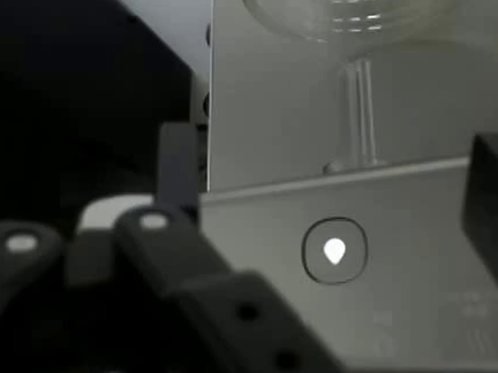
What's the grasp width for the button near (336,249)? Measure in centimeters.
2.0
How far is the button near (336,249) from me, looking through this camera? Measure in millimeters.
266
